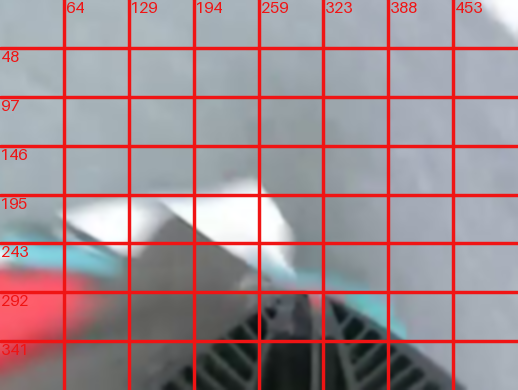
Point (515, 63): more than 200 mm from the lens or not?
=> Yes
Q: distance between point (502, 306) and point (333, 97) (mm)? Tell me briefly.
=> Around 139 mm.
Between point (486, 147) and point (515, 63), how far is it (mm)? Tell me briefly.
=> 66 mm
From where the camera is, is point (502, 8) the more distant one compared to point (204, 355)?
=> Yes
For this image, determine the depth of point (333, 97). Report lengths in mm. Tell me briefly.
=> Maybe 367 mm.
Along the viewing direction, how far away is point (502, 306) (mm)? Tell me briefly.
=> Looks like 323 mm.
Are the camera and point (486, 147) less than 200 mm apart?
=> No
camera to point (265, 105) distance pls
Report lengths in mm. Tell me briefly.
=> Looks like 360 mm.
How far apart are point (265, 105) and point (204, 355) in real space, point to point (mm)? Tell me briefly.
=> About 259 mm, straight-line.
